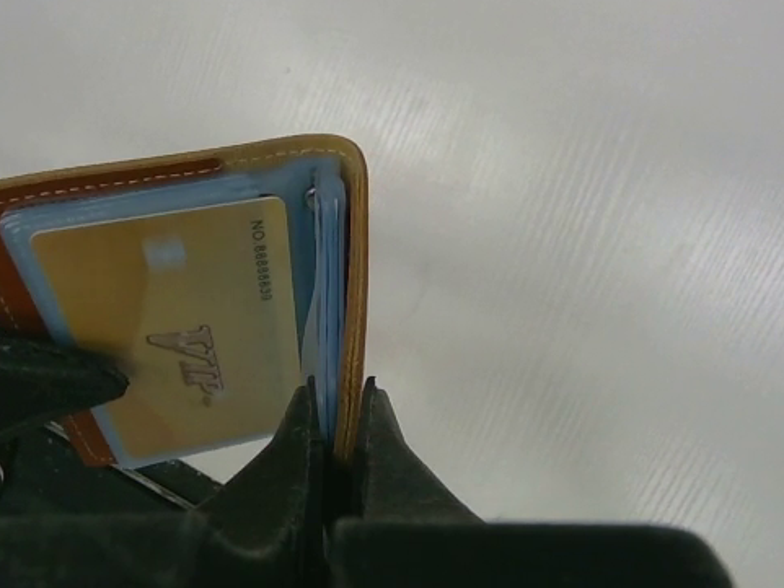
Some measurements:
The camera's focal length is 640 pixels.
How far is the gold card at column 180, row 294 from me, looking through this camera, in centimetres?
~15.3 cm
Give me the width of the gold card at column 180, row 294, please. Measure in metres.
~0.051 m
